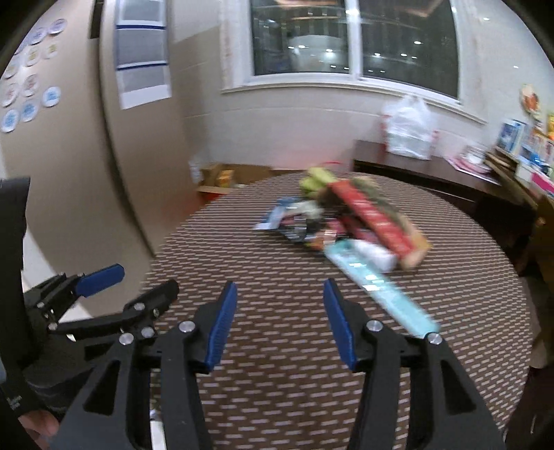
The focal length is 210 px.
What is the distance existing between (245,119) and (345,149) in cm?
62.9

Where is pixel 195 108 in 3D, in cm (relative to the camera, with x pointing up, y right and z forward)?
(85.4, -57.8, 122.6)

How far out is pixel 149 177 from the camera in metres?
0.803

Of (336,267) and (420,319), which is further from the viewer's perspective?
(336,267)

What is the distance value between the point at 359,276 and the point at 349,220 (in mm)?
81

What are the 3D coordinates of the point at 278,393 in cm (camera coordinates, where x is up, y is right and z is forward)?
(-11.9, 0.0, 12.5)

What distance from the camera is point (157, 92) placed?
2.268ft

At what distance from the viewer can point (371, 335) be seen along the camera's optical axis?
6.9cm

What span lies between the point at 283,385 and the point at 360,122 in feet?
3.808

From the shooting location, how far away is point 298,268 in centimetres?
23.6

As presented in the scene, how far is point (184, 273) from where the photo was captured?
230 millimetres

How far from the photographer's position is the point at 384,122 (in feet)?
2.678

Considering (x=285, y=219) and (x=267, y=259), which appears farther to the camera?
(x=285, y=219)

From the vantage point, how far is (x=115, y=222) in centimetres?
67.7

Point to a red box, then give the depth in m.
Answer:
[377, 221], 0.230 m

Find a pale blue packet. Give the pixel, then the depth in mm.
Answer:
(377, 287), 197 mm

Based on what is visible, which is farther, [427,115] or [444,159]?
[444,159]

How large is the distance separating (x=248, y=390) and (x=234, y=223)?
0.232 m

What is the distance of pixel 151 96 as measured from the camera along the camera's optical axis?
0.670 m
